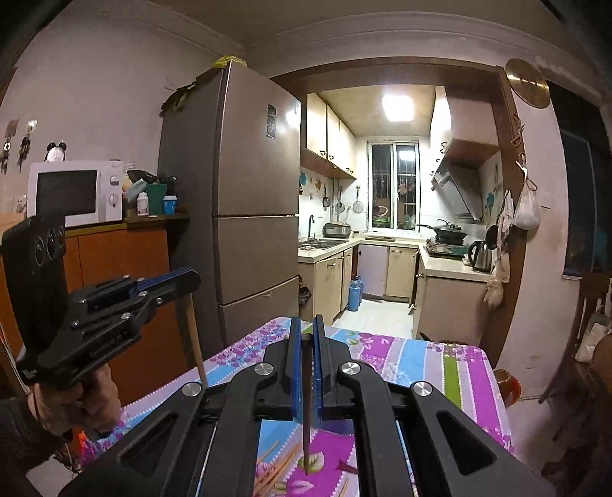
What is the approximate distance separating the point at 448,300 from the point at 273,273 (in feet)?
3.729

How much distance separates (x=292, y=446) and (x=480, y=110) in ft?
6.304

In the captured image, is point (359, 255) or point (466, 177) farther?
point (359, 255)

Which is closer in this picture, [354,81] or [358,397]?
[358,397]

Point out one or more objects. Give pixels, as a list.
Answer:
- darker chopstick (306, 413)

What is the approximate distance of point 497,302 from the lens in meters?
1.008

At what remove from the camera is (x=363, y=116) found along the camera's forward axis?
2.389m

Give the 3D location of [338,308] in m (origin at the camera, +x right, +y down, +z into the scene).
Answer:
(0.357, 0.505, 2.424)

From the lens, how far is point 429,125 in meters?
2.307

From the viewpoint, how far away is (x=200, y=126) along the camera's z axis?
2.720ft

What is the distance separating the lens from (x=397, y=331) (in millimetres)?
2144

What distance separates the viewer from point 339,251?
2270 millimetres

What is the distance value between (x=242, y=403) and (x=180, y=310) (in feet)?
3.932

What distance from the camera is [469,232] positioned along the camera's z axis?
192.9cm

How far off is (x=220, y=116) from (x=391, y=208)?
302.5 cm

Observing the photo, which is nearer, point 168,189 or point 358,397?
point 358,397

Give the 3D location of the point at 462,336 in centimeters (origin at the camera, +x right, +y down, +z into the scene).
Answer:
(111.0, 53.2, 132.4)

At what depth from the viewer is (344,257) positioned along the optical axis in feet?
7.867
